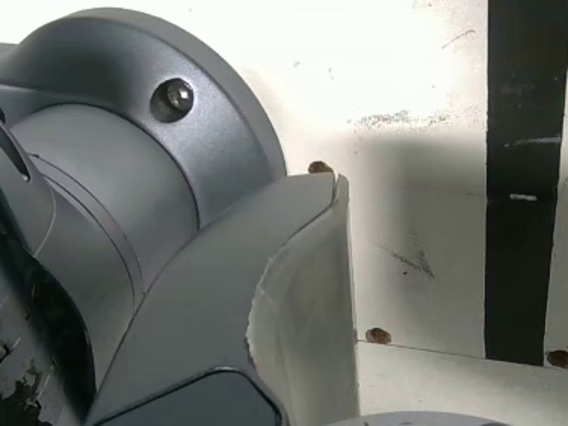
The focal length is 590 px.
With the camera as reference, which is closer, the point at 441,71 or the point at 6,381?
the point at 6,381

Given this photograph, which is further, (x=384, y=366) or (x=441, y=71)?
(x=384, y=366)

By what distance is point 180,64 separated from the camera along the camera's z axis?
17.4 centimetres

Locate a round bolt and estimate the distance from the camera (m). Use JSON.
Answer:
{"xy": [172, 98], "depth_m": 0.177}

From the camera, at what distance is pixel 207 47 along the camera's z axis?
0.179 metres

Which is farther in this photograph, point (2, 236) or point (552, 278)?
point (552, 278)

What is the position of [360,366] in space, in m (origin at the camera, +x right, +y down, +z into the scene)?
(0.031, 0.061, 0.232)

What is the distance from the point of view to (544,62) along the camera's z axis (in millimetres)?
145

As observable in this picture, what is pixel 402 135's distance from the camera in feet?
0.563

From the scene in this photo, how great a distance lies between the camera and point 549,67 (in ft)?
0.477

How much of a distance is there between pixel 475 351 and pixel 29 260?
149 mm

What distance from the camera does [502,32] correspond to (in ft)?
0.478

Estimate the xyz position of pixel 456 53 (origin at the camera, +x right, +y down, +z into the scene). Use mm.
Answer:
(46, -42, 153)

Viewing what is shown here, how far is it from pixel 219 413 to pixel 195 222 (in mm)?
122

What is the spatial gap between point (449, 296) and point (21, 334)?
131 mm

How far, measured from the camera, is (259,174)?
0.185 meters

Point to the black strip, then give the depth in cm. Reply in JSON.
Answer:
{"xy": [526, 98], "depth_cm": 15.2}

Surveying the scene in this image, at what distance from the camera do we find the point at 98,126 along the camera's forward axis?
171 mm

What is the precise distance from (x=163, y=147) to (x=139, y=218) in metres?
0.026
